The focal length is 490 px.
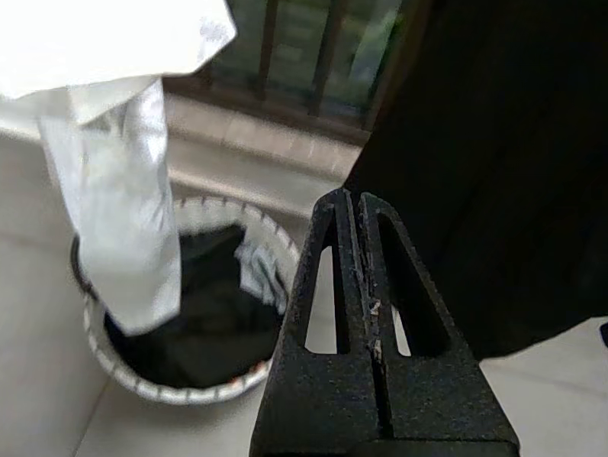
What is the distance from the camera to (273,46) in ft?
3.314

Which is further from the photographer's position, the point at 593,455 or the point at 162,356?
the point at 593,455

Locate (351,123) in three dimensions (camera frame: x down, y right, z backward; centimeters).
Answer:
(-23.9, 10.6, -111.8)

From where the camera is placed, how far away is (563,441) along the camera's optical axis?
3.663 feet

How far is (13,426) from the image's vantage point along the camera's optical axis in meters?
0.985

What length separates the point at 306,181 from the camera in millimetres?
1191

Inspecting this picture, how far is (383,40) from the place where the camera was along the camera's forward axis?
3.203 feet

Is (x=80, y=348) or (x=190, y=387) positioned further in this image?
(x=80, y=348)

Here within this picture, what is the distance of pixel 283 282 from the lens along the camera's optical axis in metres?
0.934

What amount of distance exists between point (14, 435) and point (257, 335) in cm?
56.4

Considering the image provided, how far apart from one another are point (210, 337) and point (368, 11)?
0.663m

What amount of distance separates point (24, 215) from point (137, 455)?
0.652m

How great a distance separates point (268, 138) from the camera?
44.02 inches

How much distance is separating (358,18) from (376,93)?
0.178 m

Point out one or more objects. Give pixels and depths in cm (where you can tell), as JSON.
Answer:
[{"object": "hanging black cloth", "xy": [585, 134]}, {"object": "basket", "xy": [127, 372], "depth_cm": 80.4}]

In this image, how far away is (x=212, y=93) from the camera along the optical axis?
110.7 centimetres

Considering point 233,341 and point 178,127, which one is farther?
point 178,127

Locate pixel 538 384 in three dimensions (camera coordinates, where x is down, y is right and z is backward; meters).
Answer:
(0.376, 0.569, -1.191)
